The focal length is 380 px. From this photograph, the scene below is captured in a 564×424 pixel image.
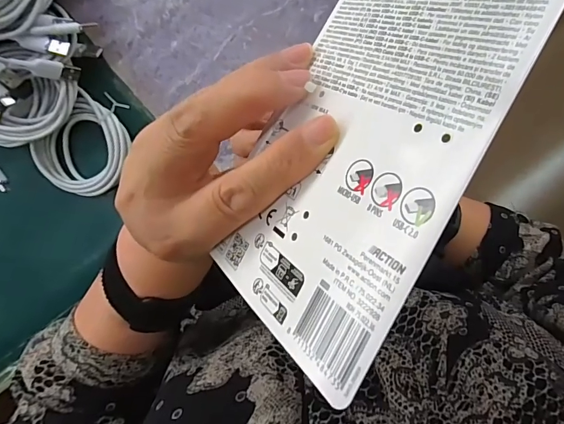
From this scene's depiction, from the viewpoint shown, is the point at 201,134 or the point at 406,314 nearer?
the point at 201,134

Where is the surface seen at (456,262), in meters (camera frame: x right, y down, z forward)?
(0.146, 0.042, 0.305)

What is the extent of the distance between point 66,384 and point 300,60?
0.843 feet

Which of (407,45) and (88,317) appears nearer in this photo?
(407,45)

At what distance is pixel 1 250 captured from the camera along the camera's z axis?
427 millimetres

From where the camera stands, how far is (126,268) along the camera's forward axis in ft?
0.832

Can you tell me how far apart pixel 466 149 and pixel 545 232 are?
25.7 cm

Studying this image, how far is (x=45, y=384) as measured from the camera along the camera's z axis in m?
0.291

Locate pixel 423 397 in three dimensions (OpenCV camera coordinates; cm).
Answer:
(7.3, 9.2, 19.7)

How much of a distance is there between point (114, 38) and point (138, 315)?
249 millimetres

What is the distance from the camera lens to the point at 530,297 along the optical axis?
0.270 meters

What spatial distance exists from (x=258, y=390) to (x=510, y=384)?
0.134 metres

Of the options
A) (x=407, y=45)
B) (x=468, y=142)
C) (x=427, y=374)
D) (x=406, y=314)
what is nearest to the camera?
(x=468, y=142)

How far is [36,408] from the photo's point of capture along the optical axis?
303 mm

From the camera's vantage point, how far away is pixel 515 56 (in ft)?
0.324

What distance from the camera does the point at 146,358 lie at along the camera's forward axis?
0.297 m

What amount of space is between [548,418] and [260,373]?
150 millimetres

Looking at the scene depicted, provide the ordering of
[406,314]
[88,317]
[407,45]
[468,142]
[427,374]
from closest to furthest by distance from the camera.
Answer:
[468,142], [407,45], [427,374], [406,314], [88,317]

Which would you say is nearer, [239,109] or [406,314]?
[239,109]

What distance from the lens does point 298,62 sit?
0.165 m

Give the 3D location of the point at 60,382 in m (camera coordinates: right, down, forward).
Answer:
(-0.137, 0.106, 0.291)

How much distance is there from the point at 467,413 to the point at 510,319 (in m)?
0.076

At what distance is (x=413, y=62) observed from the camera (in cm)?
12.5
